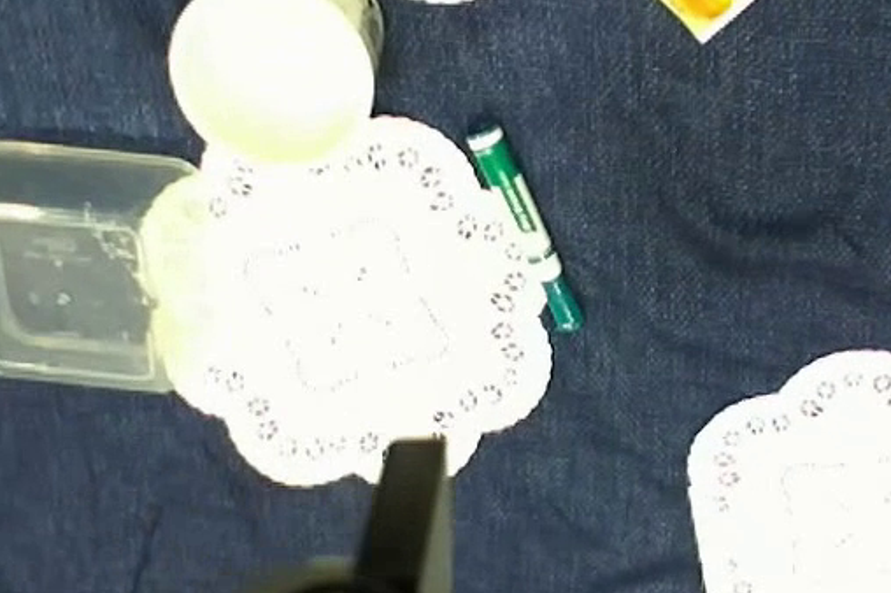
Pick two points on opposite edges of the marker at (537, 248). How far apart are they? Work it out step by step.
True size ≈ 13.3 cm
Opposite edges: (479, 128), (577, 328)
Apparent size = √((577 − 479)² + (328 − 128)²) = 223 px
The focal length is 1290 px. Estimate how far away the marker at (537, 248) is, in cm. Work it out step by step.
Depth = focal length × true size ÷ apparent size = 1290 × 13.3 ÷ 223 = 76.9 cm
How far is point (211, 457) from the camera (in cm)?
82.6
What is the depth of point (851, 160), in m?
0.700
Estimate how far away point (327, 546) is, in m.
0.857
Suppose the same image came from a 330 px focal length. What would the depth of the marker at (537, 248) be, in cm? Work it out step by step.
Depth = focal length × true size ÷ apparent size = 330 × 13.3 ÷ 223 = 19.7 cm
